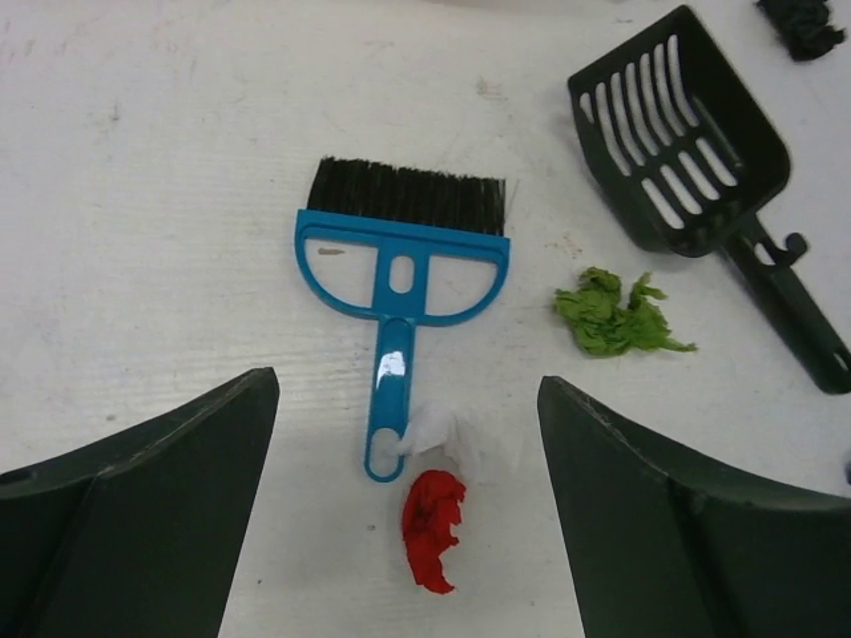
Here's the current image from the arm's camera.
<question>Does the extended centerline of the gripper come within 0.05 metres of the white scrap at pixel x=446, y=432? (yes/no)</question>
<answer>No</answer>
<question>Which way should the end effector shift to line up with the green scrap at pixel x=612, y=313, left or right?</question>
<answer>Right, no doubt.</answer>
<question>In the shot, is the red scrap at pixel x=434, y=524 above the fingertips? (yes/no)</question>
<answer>No.</answer>
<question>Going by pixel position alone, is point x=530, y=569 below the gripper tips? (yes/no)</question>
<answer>Yes.</answer>
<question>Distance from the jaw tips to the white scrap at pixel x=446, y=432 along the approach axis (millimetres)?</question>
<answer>About 38 millimetres, forward only.</answer>
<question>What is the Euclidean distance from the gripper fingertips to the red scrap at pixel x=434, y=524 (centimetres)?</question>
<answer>The gap is 10.3 centimetres.</answer>
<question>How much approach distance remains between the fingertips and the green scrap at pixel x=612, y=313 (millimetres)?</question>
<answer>90 millimetres.</answer>
